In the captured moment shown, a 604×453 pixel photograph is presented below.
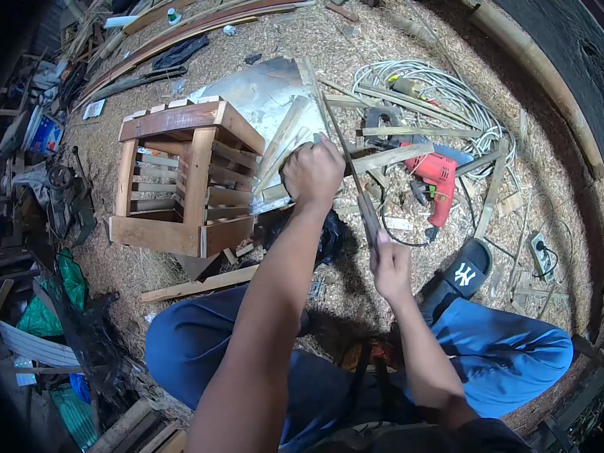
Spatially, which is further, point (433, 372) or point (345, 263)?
point (345, 263)

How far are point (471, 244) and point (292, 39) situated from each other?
0.837m

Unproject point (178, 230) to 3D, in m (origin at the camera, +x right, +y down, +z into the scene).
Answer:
(-0.149, 0.003, 0.253)

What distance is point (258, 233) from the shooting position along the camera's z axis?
2.102ft

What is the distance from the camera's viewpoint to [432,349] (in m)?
0.294

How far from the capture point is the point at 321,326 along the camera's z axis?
24.69 inches

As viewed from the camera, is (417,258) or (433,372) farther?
(417,258)

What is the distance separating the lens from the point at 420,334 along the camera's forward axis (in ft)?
1.013

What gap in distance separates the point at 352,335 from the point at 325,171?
1.554 ft

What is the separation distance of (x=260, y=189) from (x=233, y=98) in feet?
0.674

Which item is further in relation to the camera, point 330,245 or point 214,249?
point 330,245

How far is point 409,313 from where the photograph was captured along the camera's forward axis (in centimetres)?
31.9

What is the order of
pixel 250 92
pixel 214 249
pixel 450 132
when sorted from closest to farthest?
pixel 214 249, pixel 250 92, pixel 450 132

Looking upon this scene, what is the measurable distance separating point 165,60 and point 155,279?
854 millimetres

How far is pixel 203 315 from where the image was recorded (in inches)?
9.92

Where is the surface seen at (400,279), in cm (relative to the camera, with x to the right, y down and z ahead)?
(14.6, 8.1, 32.2)

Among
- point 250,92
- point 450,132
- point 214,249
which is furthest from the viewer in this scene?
point 450,132

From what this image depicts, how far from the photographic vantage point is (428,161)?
47.1 cm

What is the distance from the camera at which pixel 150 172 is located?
13.32 inches

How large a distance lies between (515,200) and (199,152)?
30.50 inches

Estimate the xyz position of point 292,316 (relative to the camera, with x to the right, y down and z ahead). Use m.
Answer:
(-0.012, 0.094, 0.232)

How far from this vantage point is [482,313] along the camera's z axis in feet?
1.323

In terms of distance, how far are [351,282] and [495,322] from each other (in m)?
0.394
